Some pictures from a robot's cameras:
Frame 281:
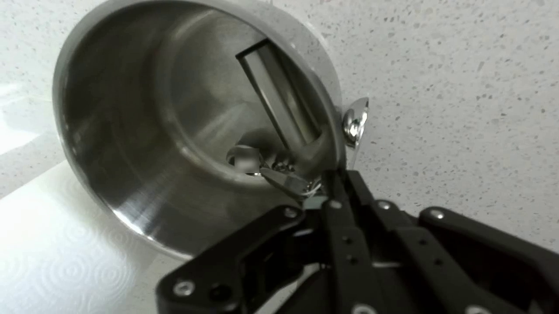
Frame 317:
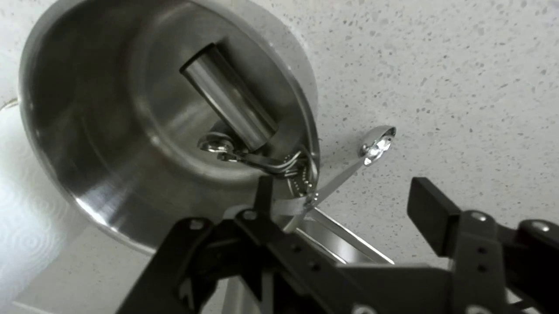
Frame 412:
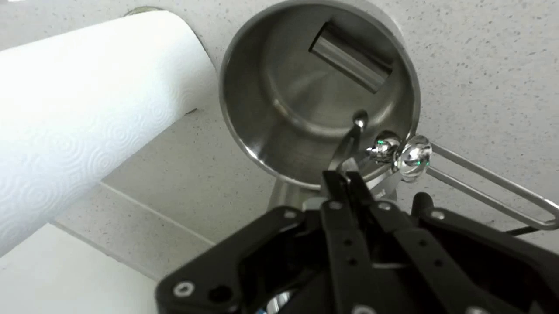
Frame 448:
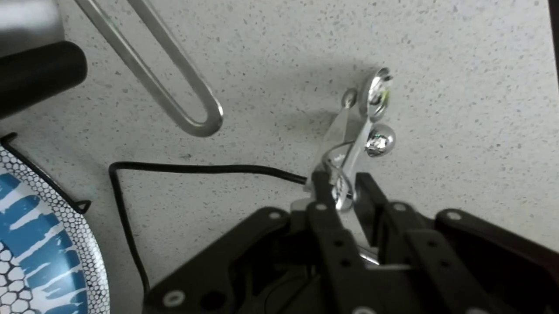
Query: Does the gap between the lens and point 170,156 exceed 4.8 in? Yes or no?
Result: Yes.
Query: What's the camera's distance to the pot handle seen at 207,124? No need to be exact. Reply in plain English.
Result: Around 6 in.
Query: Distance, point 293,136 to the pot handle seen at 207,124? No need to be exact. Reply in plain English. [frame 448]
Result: ~6 in
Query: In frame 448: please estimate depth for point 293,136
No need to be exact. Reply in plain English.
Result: Close to 11 in.
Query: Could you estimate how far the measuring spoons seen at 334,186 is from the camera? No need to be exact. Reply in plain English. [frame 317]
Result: The depth is 11 in.
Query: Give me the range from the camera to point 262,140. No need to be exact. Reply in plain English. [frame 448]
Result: Close to 12 in.
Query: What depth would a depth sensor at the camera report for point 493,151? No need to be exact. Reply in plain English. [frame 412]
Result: The depth is 14 in.
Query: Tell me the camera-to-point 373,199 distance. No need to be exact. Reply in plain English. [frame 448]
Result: Close to 5 in.
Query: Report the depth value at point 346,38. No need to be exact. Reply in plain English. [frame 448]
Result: Somewhere near 10 in.
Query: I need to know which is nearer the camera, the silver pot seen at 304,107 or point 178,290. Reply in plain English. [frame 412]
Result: Point 178,290 is closest.
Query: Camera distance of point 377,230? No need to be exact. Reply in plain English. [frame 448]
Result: It's about 5 in away.
